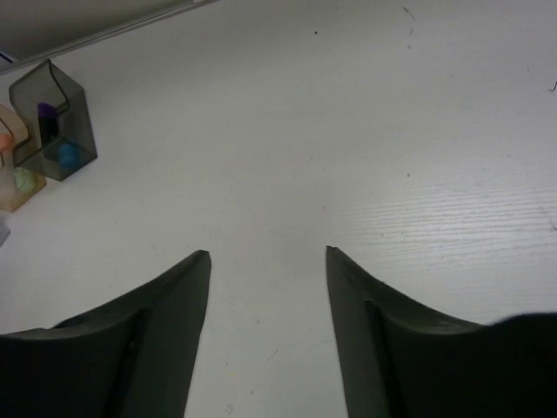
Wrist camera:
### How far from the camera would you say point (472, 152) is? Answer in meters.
0.316 m

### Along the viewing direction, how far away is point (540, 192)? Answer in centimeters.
28.7 cm

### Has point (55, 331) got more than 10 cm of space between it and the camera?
No

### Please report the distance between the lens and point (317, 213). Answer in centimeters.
34.8 cm

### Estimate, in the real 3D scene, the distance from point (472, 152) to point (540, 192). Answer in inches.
2.5 in

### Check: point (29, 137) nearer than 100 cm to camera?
Yes

